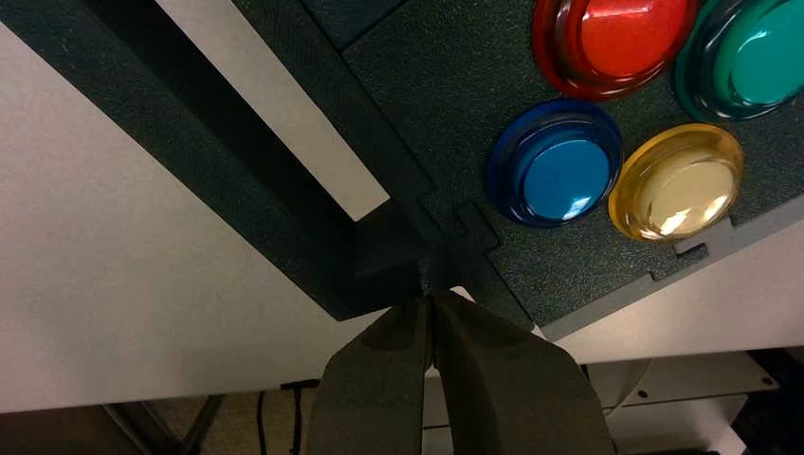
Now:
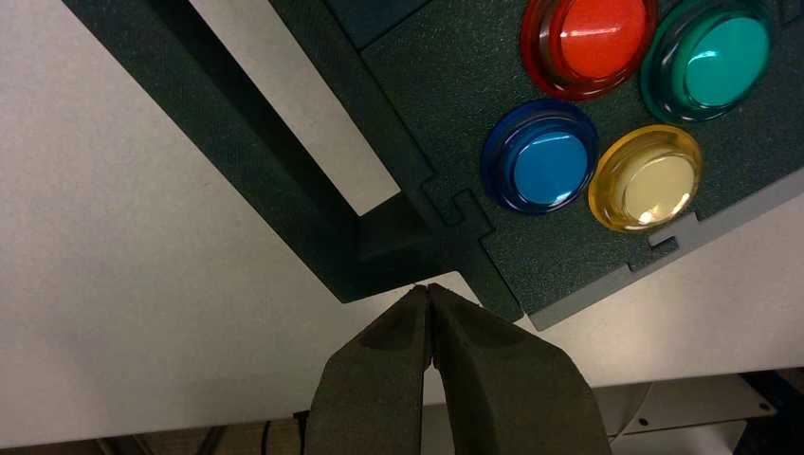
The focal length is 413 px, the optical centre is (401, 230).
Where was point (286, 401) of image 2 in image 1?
[275, 372]
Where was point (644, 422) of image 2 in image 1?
[643, 394]
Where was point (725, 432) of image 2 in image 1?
[725, 405]
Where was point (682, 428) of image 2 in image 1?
[681, 402]
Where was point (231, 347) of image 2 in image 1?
[211, 316]
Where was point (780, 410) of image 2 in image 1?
[782, 385]
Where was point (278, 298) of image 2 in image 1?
[259, 265]
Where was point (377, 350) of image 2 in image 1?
on the gripper
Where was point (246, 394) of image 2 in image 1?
[230, 365]
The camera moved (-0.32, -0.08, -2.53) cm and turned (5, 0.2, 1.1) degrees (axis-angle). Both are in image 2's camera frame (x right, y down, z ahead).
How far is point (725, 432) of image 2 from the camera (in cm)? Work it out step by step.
Same point in image 1: (725, 405)
Lens distortion: small
With the camera's turn undone = (725, 405) rotated by (-5, -0.2, -1.1) degrees = (740, 442)
Parallax in x = 740 - 725 = 15 px
Pixels from centre = 740 - 401 = 339 px
Depth = (focal length × move right - pixels from centre × move ahead) / parallax = (413 × (-0.32) - 339 × (-2.53)) / 15 = (-132.16 - (-857.67)) / 15 = 725.51 / 15 = 48.4 cm
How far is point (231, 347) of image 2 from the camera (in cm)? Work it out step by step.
Same point in image 1: (211, 316)
Lens distortion: small
With the camera's turn undone = (211, 316) rotated by (-5, -0.2, -1.1) degrees = (207, 358)
Parallax in x = 207 - 231 = -24 px
Pixels from centre = 207 - 401 = -194 px
Depth = (focal length × move right - pixels from centre × move ahead) / parallax = (413 × (-0.32) - (-194) × (-2.53)) / (-24) = (-132.16 - 490.82) / (-24) = -622.98 / (-24) = 26.0 cm
